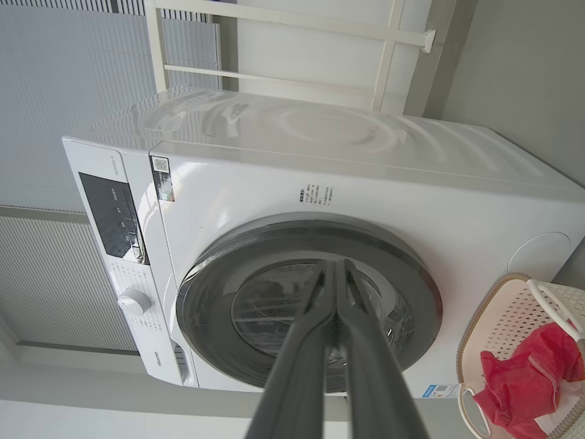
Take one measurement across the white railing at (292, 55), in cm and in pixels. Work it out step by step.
Real size ≈ 75.8 cm
Edge pixels: (152, 55), (392, 55)
Apparent size = 392 - 152 = 240 px
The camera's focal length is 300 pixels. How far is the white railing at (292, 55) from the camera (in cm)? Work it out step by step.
Distance = focal length · real size / apparent size = 300 · 75.8 / 240 = 94.8 cm
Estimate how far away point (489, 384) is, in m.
0.429
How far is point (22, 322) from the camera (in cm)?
175.5
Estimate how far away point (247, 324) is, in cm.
58.1
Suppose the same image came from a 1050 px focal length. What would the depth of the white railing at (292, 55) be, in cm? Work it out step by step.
Distance = focal length · real size / apparent size = 1050 · 75.8 / 240 = 331.6 cm
